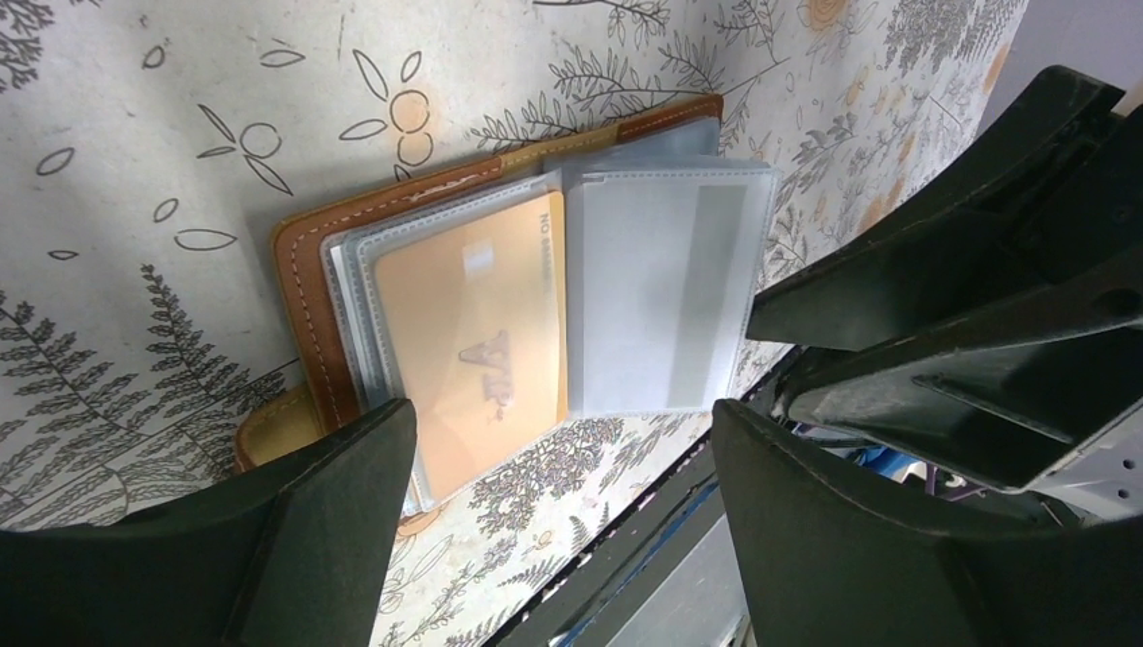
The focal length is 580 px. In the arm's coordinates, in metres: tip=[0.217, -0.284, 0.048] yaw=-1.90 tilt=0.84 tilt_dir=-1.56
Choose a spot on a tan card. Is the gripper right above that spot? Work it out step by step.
Tan card: pixel (469, 286)
Where the gripper would land: (498, 358)
Offset right in the picture ~ -0.006 m
Offset up in the picture ~ 0.027 m
Picture right, in the arm's axes = (cos(yaw), sin(yaw)) = (cos(-1.90), sin(-1.90)) = (-0.323, -0.946)
Picture up, in the arm's axes = (-sin(yaw), cos(yaw)) = (0.946, -0.323)
Move = offset right * picture right + offset up * picture up = -0.006 * (-0.323, -0.946) + 0.027 * (0.946, -0.323) = (0.027, -0.003) m
New position = tip + move = (0.217, -0.284) + (0.027, -0.003) = (0.244, -0.287) m
Length of the move = sqrt(0.027**2 + (-0.003)**2) = 0.027 m
Lined up (within 0.02 m)? 0.027 >= 0.02, so no
